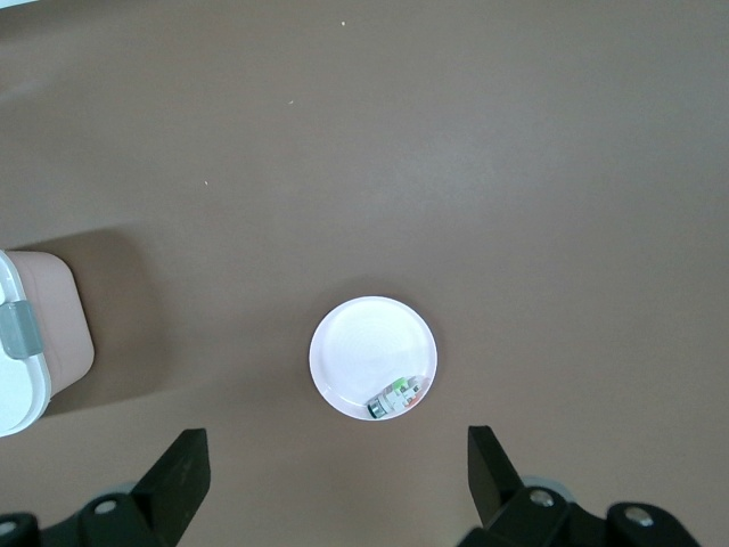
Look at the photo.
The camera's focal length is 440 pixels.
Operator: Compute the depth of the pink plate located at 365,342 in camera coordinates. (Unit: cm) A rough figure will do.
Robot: Approx. 65 cm
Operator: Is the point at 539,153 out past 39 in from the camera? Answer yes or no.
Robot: No
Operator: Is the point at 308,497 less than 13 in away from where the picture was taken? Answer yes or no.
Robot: No
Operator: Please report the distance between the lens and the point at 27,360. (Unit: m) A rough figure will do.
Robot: Approx. 0.50 m
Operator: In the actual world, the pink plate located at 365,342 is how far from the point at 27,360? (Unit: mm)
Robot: Approx. 414 mm
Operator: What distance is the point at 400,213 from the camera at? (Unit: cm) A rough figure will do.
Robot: Approx. 63 cm
